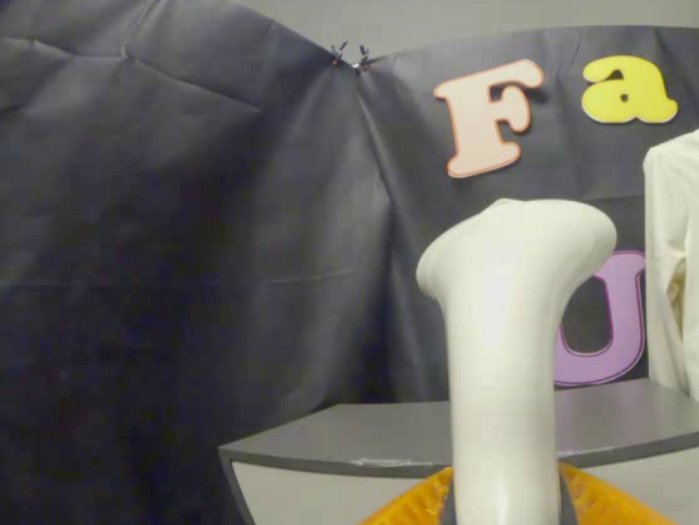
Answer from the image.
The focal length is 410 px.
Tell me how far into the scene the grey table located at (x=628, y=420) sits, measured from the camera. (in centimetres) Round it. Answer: About 30 centimetres
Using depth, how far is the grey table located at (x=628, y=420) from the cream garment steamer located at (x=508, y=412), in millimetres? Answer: About 308 millimetres
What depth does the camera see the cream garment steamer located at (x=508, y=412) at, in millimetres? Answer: About 112 millimetres
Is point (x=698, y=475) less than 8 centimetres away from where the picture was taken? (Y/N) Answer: N
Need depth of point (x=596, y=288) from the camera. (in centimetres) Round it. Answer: About 70 centimetres
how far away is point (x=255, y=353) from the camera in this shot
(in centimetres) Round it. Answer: About 66 centimetres
